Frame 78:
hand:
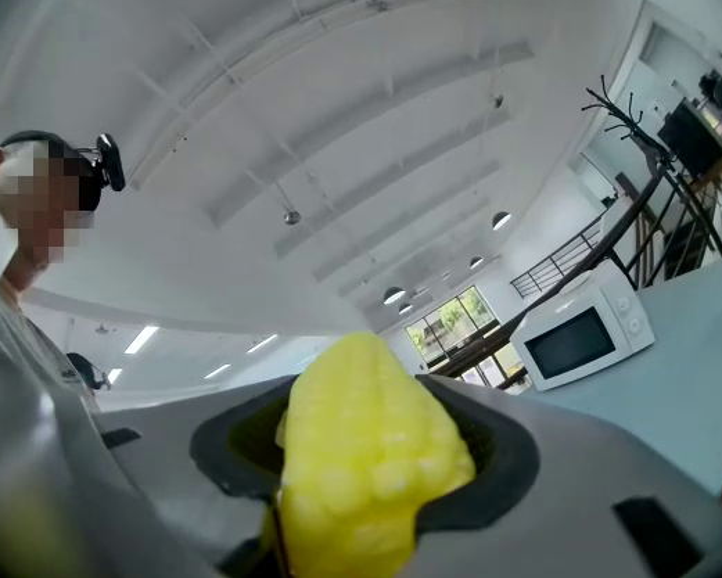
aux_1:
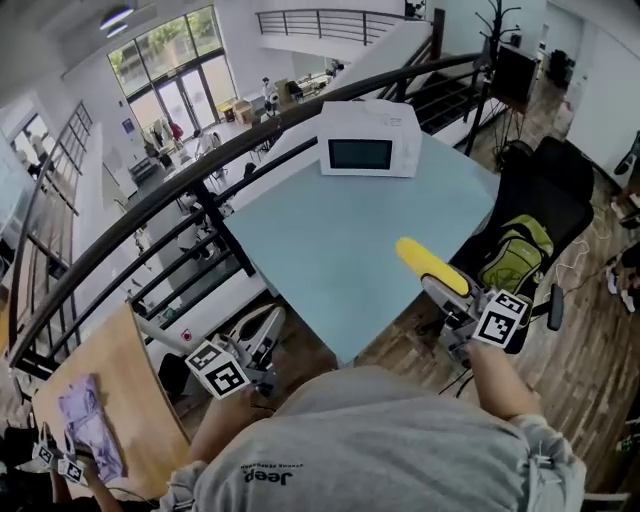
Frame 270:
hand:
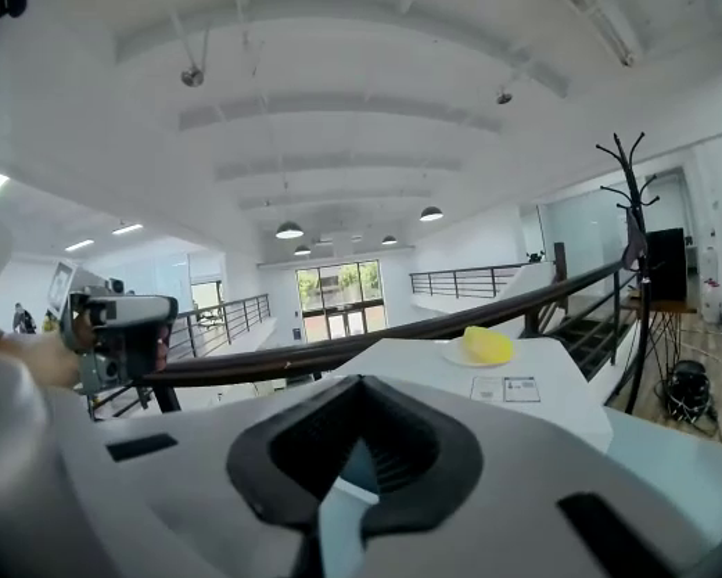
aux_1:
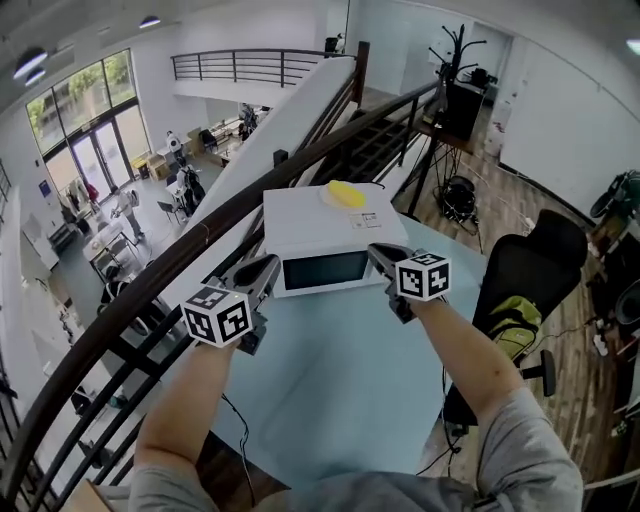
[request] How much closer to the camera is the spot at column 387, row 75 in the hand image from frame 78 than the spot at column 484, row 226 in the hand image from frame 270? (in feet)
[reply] 9.1 ft
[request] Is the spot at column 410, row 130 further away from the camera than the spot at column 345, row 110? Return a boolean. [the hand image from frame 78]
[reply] True
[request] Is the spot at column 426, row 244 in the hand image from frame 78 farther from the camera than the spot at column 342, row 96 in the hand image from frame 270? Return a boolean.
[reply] True
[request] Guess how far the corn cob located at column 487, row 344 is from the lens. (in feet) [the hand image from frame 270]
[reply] ~1.1 ft
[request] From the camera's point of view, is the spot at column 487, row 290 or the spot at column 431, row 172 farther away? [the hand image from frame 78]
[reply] The spot at column 487, row 290
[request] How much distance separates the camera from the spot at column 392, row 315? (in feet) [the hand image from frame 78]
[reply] ~26.5 ft
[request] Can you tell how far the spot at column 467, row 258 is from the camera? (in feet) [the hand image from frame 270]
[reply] ~16.9 ft
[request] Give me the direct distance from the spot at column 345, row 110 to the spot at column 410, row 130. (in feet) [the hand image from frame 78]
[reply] ~3.9 ft
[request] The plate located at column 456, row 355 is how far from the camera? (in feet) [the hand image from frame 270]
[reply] ~1.3 ft
